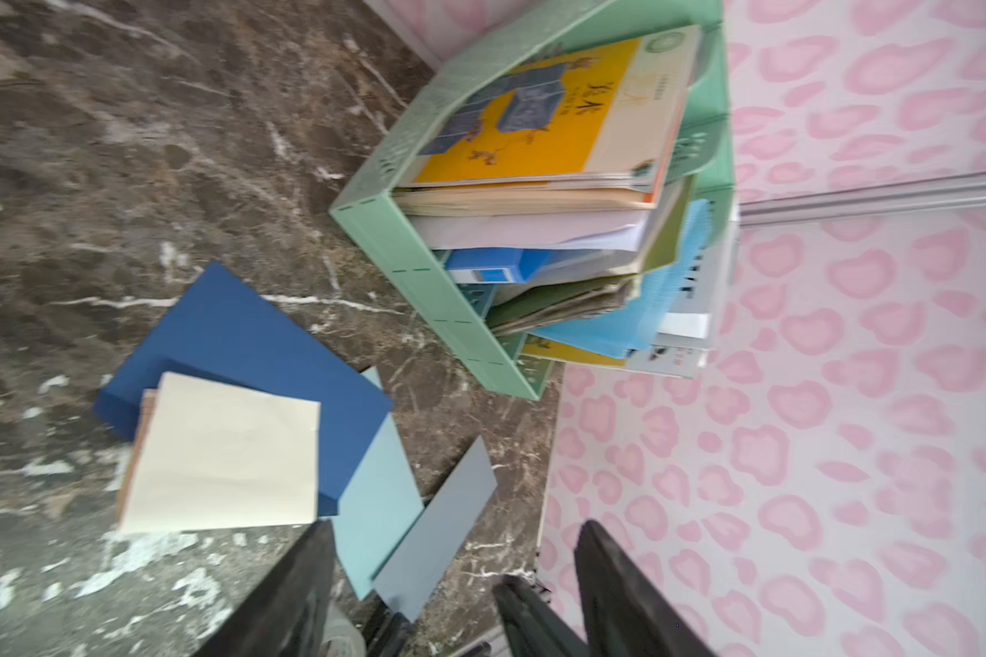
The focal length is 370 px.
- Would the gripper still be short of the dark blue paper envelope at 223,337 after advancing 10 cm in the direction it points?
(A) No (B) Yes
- (B)
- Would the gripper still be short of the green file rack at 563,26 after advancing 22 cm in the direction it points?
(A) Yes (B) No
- (A)
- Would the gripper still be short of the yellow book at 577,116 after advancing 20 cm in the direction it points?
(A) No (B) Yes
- (B)
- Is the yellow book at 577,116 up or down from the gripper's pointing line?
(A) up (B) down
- (A)
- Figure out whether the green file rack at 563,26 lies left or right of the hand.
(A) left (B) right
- (B)
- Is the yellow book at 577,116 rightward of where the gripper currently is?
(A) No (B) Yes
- (B)
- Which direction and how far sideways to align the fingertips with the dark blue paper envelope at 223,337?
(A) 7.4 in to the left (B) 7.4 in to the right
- (A)
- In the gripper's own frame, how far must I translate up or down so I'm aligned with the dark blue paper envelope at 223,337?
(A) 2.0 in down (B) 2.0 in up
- (A)
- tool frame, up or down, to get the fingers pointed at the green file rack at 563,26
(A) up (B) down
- (A)
